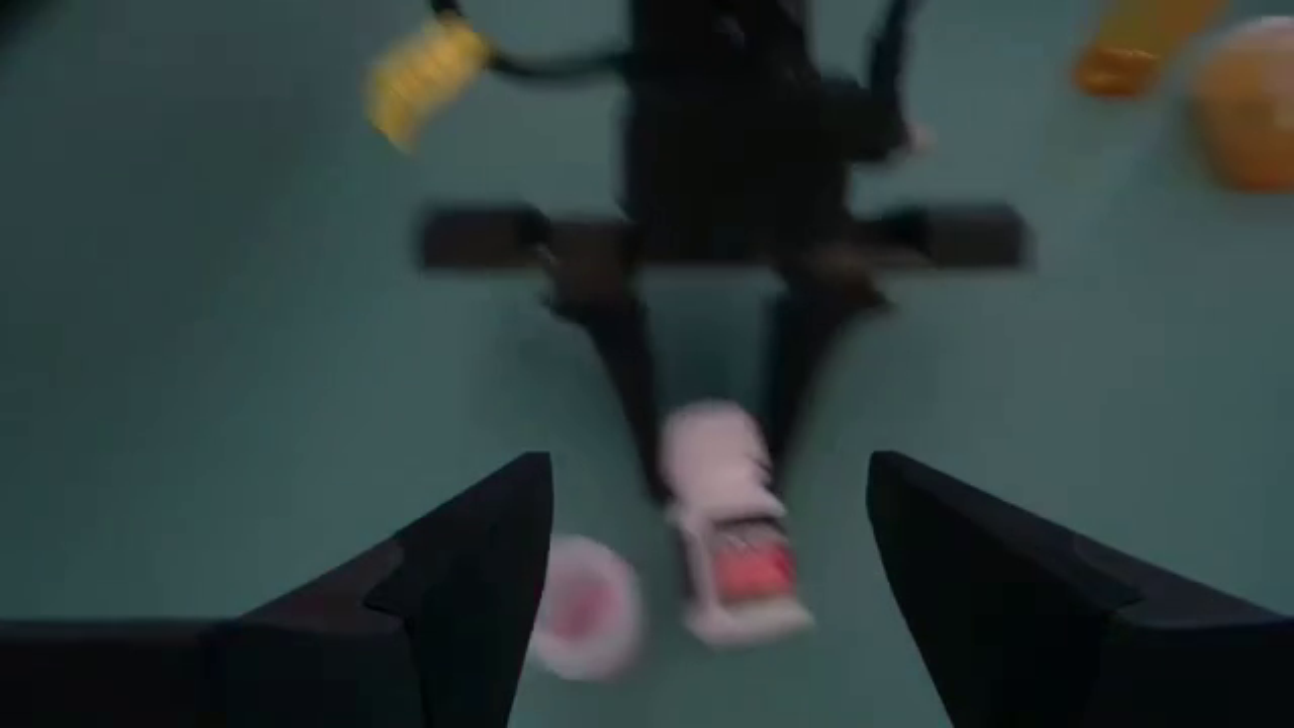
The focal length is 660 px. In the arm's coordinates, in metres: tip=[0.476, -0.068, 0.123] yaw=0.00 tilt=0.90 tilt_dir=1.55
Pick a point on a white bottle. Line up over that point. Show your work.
White bottle: at (724, 514)
Where the gripper would land: (679, 627)
Error right in the picture ≈ 0.013 m
Error up in the picture ≈ 0.026 m
Picture right, in the arm's axes = (cos(yaw), sin(yaw)) = (cos(0.00), sin(0.00)) = (1.000, 0.000)
Picture up, in the arm's axes = (-sin(yaw), cos(yaw)) = (0.000, 1.000)
Move = error right * picture right + error up * picture up = 0.013 * (1.000, 0.000) + 0.026 * (0.000, 1.000) = (0.013, 0.026) m
Goal = tip + move = (0.476, -0.068) + (0.013, 0.026) = (0.489, -0.042) m
Distance to move = sqrt(0.013^2 + 0.026^2) = 0.029 m
Lined up before the move (within 0.02 m)? 0.029 >= 0.02, so no
